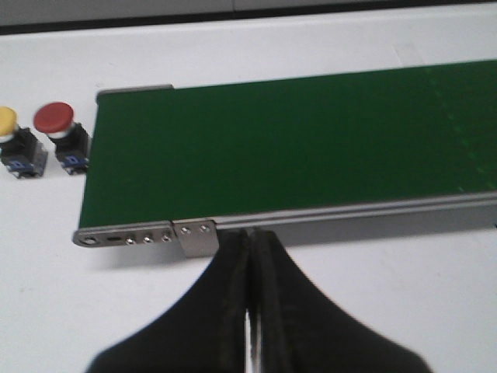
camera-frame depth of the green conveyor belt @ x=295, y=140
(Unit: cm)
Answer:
About 35.3 centimetres
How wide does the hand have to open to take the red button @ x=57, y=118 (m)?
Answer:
About 0.038 metres
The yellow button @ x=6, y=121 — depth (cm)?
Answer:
About 37.1 centimetres
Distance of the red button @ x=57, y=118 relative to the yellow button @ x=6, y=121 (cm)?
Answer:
About 4.9 centimetres
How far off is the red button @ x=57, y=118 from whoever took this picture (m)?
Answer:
About 0.371 metres
